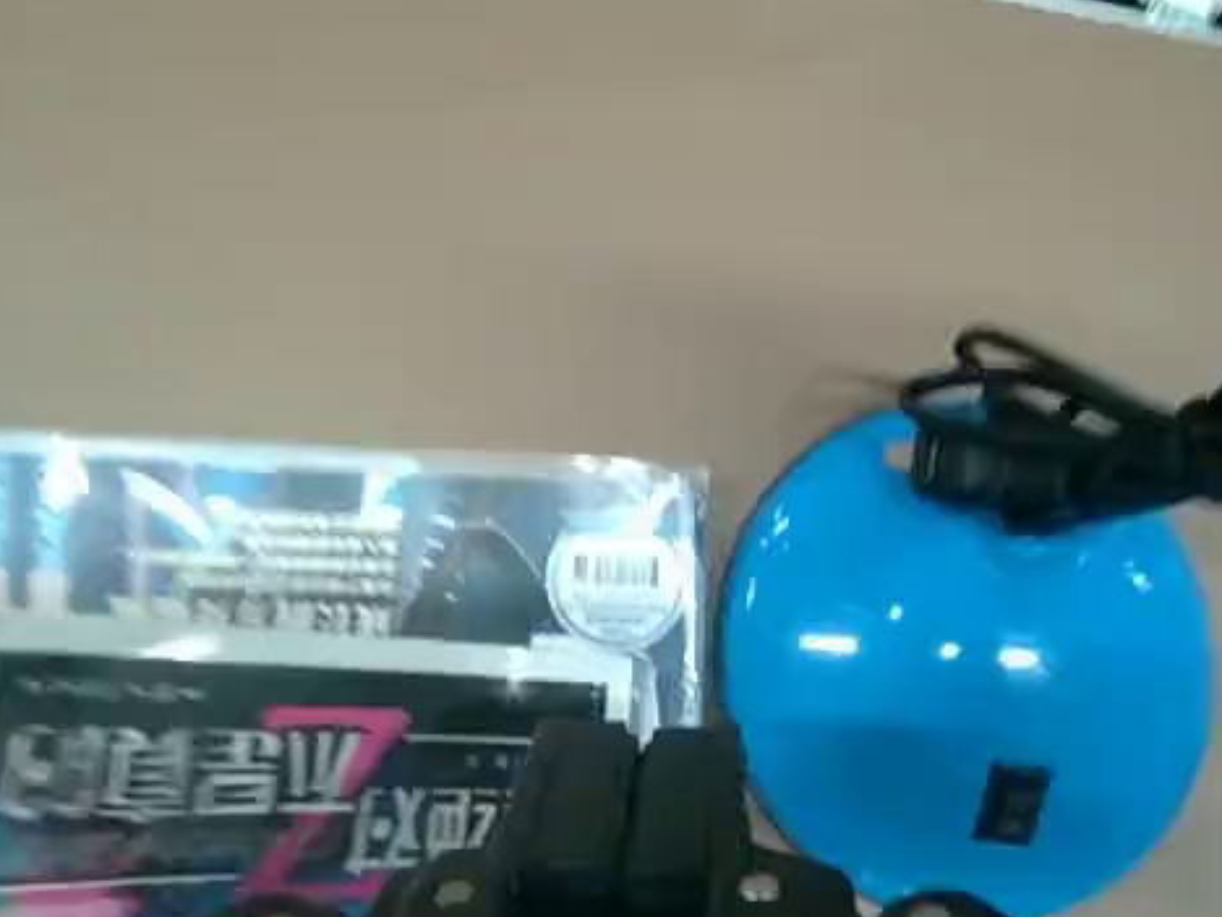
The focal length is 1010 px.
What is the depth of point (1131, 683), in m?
0.273
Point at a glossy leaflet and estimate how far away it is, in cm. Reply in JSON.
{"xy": [254, 688], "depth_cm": 21.4}
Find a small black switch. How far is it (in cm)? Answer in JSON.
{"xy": [1009, 808], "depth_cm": 23.7}
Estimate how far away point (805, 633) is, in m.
0.260
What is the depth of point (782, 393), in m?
0.282
